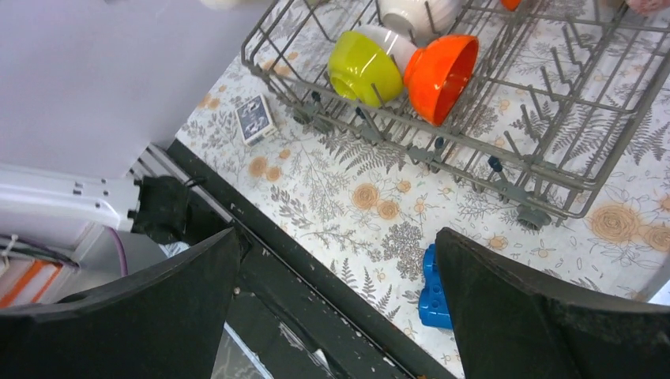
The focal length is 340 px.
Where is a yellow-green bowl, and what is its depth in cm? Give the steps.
Location: (361, 67)
Opposite edges: (332, 52), (397, 96)
Span in the image = sqrt((397 - 332)**2 + (96 - 52)**2) = 78 px
Physical span ~ 10.2 cm
Depth = focal length * physical span / span in the image = 340 * 10.2 / 78 = 44.5 cm
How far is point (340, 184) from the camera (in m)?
0.520
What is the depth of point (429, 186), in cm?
46.2
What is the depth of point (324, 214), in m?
0.512
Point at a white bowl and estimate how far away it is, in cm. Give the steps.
Location: (400, 23)
Opposite edges: (382, 20), (454, 20)
Span in the image = 454 - 382 = 72 px
Physical span ~ 9.8 cm
Depth = focal length * physical span / span in the image = 340 * 9.8 / 72 = 46.3 cm
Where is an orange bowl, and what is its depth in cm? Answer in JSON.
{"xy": [440, 66], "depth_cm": 37.3}
